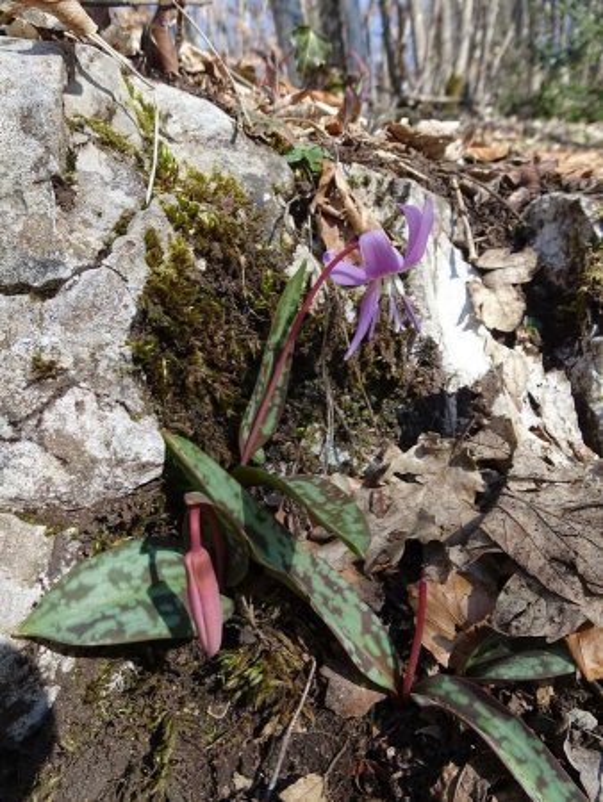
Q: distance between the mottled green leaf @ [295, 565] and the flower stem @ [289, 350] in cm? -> 8.3
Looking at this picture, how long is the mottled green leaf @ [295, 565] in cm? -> 11.9
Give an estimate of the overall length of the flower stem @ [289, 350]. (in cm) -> 9.6
